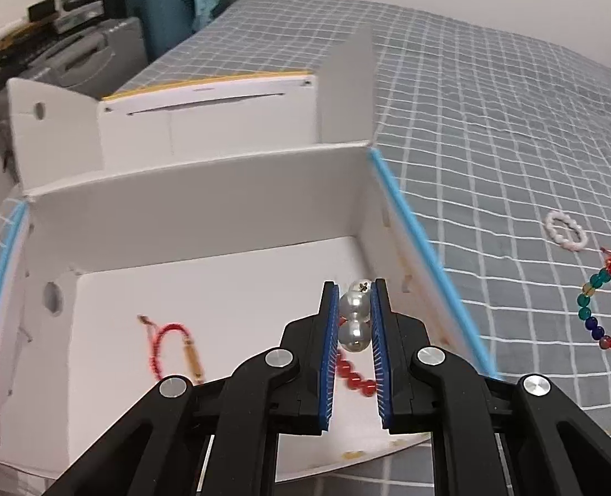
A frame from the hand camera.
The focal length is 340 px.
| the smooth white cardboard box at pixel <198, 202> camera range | 292 mm |
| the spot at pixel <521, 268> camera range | 334 mm |
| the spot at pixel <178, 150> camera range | 460 mm |
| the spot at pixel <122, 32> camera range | 647 mm |
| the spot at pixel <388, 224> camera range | 268 mm |
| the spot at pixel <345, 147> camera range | 278 mm |
